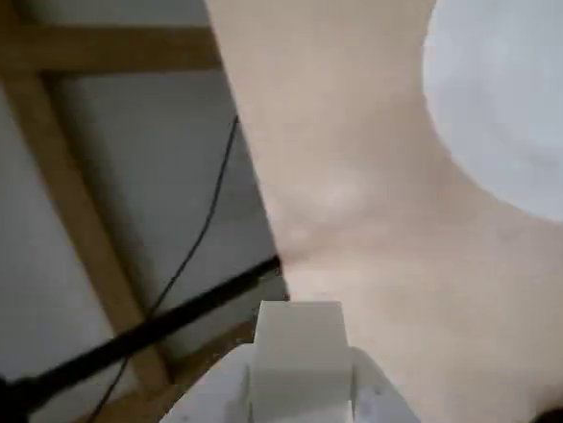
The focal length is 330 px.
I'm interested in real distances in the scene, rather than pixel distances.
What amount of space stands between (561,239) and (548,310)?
0.162 feet

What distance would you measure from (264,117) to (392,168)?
0.137 metres

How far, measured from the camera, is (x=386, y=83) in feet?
0.811

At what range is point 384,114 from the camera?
25.5 cm

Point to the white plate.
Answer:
(513, 100)

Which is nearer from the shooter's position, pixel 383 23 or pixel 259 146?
pixel 383 23

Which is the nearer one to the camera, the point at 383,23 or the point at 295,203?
the point at 383,23

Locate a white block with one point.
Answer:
[300, 355]

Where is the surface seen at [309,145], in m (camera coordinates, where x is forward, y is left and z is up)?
(0.309, -0.025, 0.059)

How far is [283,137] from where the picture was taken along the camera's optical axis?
0.327 m

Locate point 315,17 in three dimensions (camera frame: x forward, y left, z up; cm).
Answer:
(26.8, -2.5, 14.6)

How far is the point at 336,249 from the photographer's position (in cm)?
32.6

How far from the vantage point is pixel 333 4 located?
0.255 meters

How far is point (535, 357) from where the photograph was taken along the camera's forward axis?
235 mm

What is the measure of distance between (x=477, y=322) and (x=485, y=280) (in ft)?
0.119

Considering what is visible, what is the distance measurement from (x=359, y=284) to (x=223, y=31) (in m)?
0.281

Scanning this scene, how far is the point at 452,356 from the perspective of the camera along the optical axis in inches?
10.90

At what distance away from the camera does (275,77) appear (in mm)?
311
